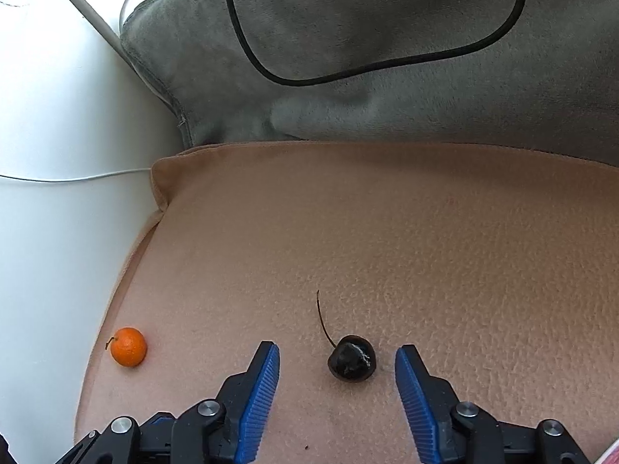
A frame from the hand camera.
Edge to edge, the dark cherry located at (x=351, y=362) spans 0.02 m.
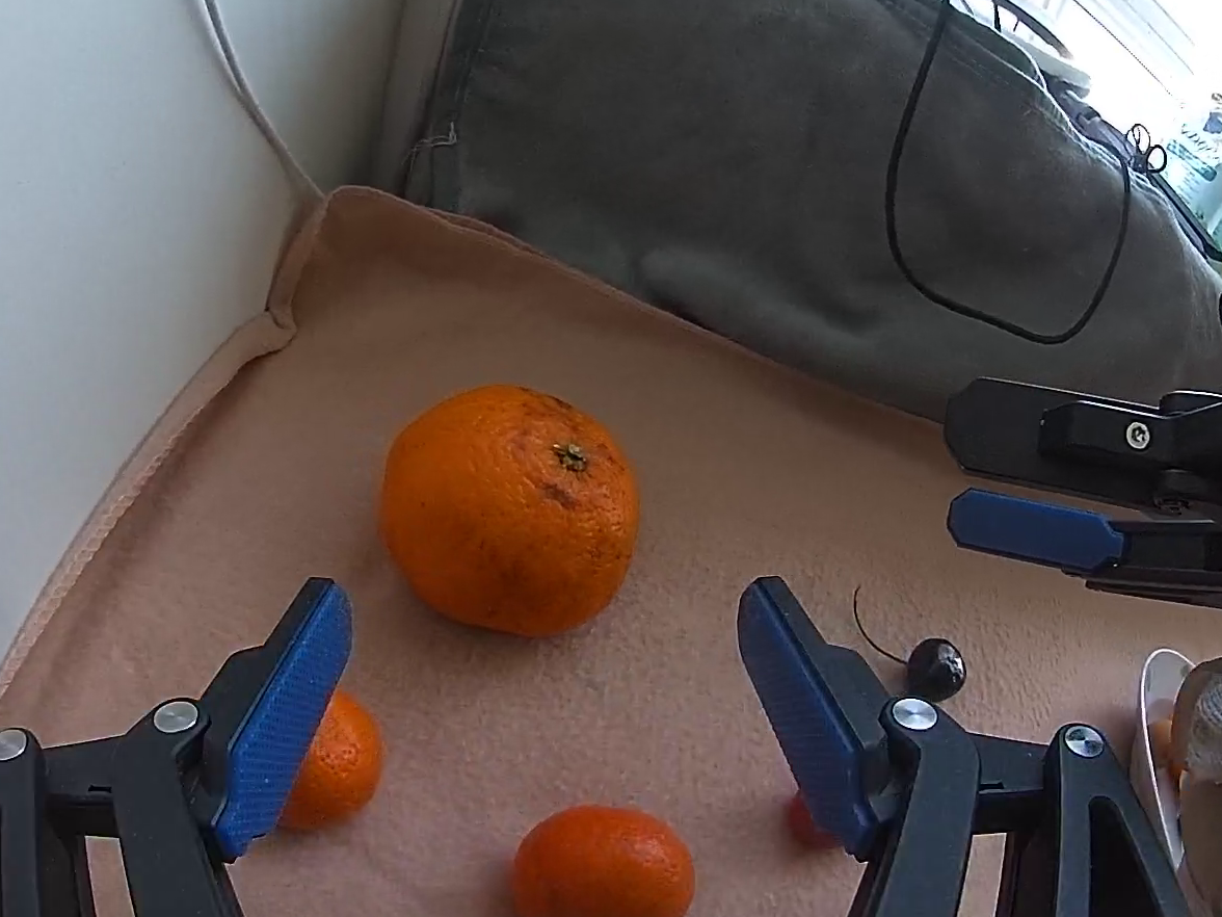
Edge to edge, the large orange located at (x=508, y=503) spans 0.07 m.
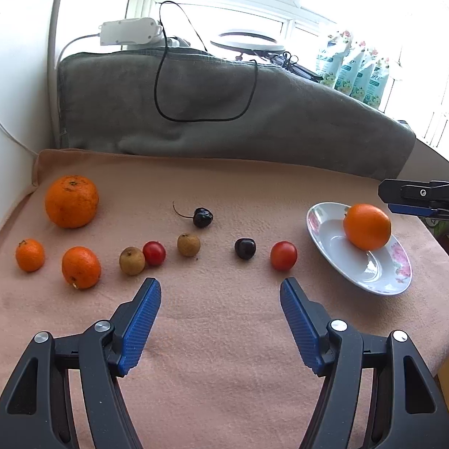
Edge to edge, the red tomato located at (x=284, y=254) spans 0.03 m.
